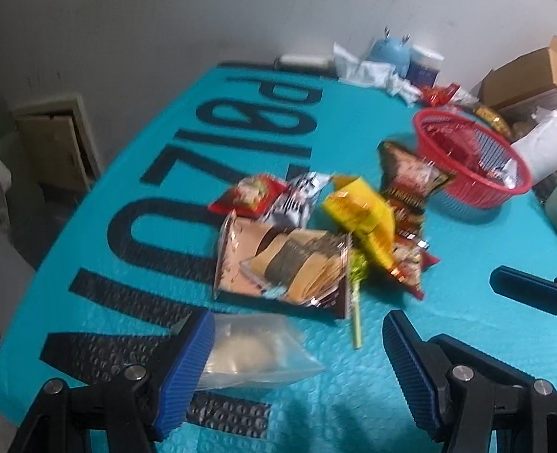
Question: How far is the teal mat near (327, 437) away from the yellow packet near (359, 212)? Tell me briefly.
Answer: Somewhere around 159 millimetres.

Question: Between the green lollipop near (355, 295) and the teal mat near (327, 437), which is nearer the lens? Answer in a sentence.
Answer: The closer one is the teal mat.

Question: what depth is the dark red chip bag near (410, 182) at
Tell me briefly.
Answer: Looks like 246 millimetres.

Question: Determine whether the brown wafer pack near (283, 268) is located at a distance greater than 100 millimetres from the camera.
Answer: yes

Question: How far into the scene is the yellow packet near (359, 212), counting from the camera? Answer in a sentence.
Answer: It's roughly 216 millimetres from the lens.

